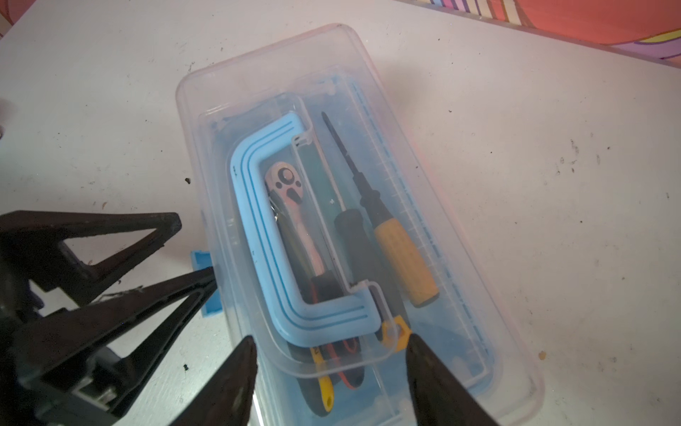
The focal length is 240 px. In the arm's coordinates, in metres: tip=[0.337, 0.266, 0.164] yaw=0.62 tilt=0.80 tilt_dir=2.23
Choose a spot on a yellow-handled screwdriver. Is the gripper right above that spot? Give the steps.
Yellow-handled screwdriver: at (402, 254)
Going straight down, the gripper lands at: (326, 337)
Error right in the image ≈ 0.049 m
Error up in the image ≈ 0.043 m
Image right, in the arm's axes = (cos(yaw), sin(yaw)) = (cos(0.62), sin(0.62)) = (0.814, 0.581)
Image up, in the arm's axes = (-sin(yaw), cos(yaw)) = (-0.581, 0.814)
Move = error right × image right + error up × image up = 0.049 × (0.814, 0.581) + 0.043 × (-0.581, 0.814) = (0.015, 0.063) m
New position = tip + move = (0.337, 0.266) + (0.015, 0.063) = (0.352, 0.329) m
Length of the move = √(0.015² + 0.063²) = 0.065 m
Lined up (within 0.02 m)? 0.065 ≥ 0.02, so no
